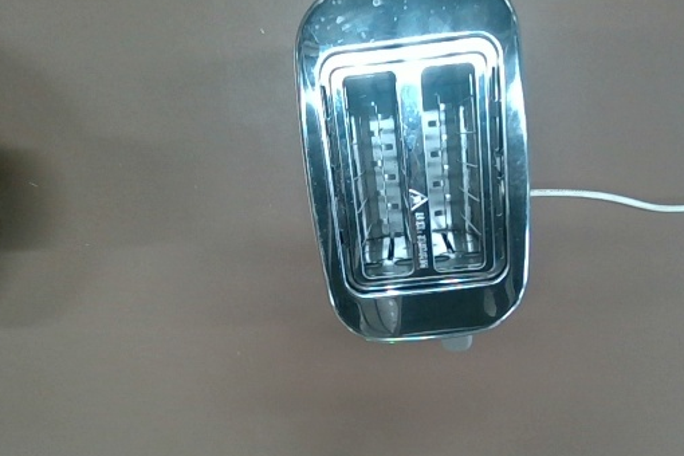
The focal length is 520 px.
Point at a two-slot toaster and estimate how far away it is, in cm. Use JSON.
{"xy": [415, 160], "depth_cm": 37.4}
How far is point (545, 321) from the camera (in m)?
0.58
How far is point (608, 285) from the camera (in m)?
0.56
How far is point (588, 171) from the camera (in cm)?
52.9
